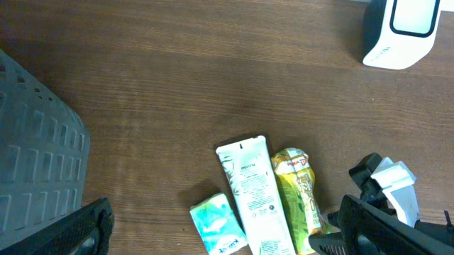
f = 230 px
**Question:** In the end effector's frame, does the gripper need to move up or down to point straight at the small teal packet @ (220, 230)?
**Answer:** In the gripper's own frame, the vertical direction toward the small teal packet @ (220, 230) is down.

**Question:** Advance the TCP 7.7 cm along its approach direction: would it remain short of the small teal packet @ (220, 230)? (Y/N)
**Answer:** Y.

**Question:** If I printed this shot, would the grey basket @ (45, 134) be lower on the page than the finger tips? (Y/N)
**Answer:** N.

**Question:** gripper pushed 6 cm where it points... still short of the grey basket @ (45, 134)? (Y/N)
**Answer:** Y.

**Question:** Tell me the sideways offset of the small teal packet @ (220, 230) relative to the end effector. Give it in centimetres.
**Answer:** About 1.0 cm to the left.

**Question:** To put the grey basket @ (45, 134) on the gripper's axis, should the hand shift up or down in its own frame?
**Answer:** In the gripper frame, pointing straight at the grey basket @ (45, 134) requires the gripper to move down.

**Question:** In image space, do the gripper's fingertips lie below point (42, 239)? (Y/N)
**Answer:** N.

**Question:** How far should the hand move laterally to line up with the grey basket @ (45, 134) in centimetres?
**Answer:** For the grey basket @ (45, 134): 17.2 cm to the left.

